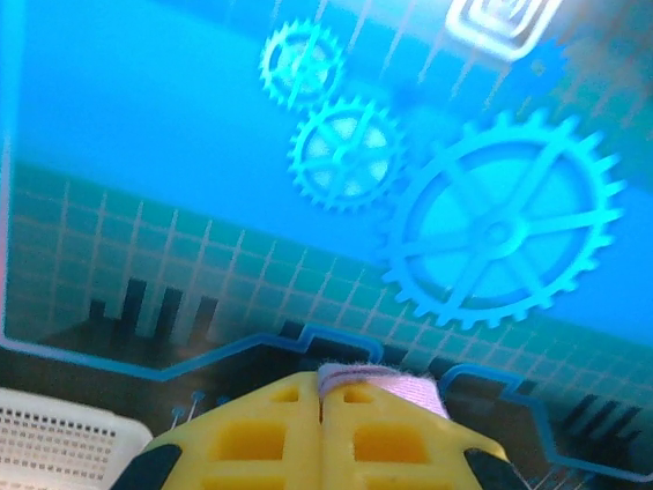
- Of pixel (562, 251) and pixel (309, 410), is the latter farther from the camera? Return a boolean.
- false
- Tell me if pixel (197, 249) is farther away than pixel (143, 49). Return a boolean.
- true
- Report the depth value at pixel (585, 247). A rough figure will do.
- 0.55 m
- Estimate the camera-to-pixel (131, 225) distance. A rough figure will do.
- 0.48 m
